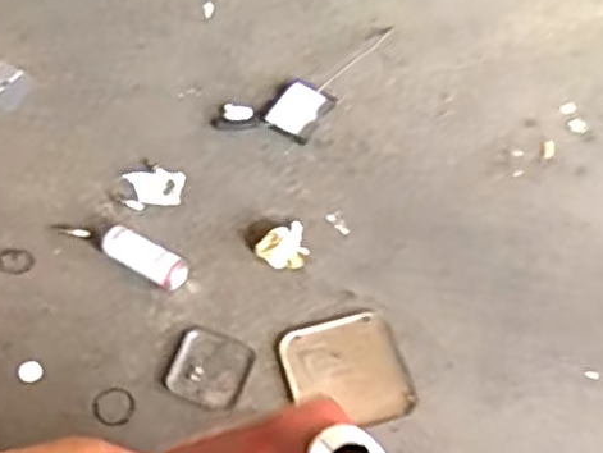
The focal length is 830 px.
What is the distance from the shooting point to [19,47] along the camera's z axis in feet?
6.195

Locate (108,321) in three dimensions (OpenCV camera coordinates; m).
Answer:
(-0.364, 0.180, 1.557)

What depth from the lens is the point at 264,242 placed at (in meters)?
1.623

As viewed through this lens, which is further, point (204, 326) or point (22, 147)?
point (22, 147)

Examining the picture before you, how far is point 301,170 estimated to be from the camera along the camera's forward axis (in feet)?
5.729

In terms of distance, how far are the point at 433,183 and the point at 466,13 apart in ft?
1.544

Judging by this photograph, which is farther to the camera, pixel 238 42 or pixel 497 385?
pixel 238 42

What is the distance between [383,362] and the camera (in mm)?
1534

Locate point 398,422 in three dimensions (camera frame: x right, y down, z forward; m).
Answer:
(0.171, 0.346, 1.463)

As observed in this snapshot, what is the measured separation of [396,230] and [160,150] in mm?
528

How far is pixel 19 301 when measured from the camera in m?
1.587

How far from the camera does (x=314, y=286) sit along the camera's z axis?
1.607 m

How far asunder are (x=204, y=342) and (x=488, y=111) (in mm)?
806

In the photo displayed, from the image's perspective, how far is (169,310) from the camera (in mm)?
1570

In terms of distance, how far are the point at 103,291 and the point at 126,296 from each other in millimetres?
47

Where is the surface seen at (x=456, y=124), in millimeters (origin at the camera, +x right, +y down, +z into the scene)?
(335, -220, 1817)

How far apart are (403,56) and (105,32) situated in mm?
681

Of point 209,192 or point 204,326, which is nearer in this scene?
point 204,326

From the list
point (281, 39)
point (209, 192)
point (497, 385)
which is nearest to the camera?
point (497, 385)

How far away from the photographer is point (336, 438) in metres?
0.480

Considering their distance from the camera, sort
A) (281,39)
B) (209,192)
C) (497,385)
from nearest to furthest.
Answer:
(497,385)
(209,192)
(281,39)

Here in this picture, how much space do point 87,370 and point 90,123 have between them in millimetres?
574

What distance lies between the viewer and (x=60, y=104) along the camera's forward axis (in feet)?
5.978
